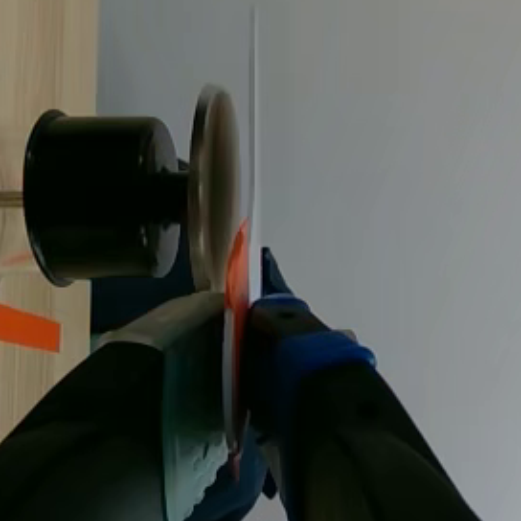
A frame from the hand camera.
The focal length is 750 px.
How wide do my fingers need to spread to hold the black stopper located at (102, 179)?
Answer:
Around 1.3 inches across.
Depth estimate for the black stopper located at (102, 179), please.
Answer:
The black stopper located at (102, 179) sits about 6.0 inches away.
